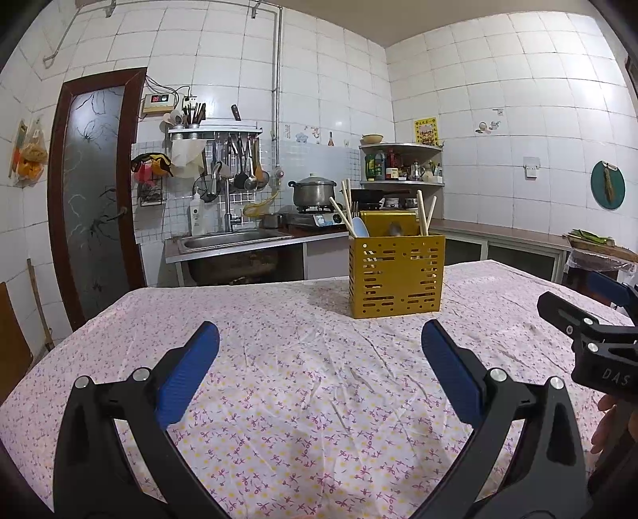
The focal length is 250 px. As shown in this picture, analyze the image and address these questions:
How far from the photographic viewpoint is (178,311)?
0.392 metres

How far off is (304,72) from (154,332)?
1987 mm

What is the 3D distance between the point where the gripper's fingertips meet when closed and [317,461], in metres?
0.123

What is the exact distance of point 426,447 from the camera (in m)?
0.139

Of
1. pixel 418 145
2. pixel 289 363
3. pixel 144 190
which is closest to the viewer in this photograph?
pixel 289 363

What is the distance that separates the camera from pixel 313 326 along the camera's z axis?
35.2 centimetres

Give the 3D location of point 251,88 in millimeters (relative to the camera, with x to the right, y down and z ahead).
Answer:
(-459, -1135, 1359)

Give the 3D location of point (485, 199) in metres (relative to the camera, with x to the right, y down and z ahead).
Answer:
(1.345, -0.440, 1.617)

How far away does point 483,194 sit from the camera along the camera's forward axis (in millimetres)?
1630

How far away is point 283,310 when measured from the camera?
0.408m

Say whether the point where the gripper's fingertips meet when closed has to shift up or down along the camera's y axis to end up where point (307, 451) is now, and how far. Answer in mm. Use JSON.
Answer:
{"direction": "down", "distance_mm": 121}

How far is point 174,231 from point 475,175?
2233 millimetres

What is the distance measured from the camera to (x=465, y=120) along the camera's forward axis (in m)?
1.583

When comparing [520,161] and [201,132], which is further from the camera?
[520,161]

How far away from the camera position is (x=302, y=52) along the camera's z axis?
4.900ft

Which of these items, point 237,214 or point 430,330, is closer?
point 430,330

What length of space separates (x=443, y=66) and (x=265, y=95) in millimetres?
1654

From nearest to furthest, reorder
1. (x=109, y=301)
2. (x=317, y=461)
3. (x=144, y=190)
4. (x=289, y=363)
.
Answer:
(x=317, y=461), (x=289, y=363), (x=144, y=190), (x=109, y=301)

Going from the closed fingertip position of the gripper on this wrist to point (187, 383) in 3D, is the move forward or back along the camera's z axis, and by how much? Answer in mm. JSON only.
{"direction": "back", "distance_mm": 56}

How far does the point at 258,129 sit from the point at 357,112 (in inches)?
40.62

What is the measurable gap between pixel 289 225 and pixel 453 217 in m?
1.421

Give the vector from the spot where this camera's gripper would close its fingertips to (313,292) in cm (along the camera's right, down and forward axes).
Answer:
(-1.0, 3.9, 35.7)

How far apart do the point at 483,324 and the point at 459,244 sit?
1.257 meters

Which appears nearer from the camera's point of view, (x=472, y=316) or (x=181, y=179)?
(x=472, y=316)

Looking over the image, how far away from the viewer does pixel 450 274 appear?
548mm

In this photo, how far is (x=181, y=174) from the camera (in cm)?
111.7

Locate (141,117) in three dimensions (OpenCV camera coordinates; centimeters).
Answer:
(-104.2, -80.4, 100.2)
